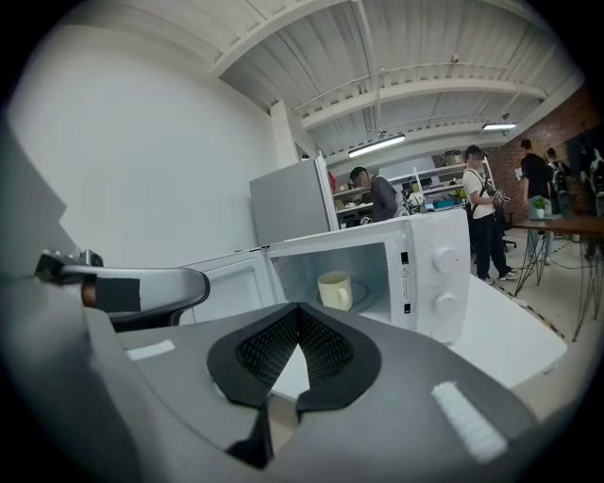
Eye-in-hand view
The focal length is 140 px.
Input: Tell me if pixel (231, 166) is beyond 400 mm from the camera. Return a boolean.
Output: True
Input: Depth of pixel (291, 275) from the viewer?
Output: About 443 mm
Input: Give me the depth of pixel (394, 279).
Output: About 227 mm
